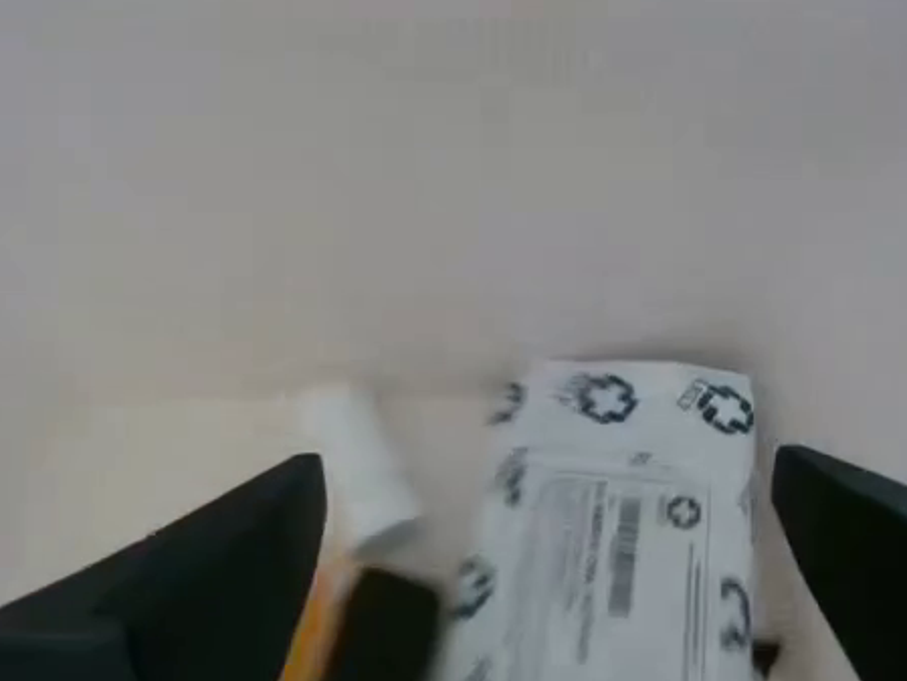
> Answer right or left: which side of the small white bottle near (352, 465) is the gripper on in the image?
Right
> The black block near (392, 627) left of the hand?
Yes
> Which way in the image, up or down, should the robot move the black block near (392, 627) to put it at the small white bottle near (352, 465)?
Up
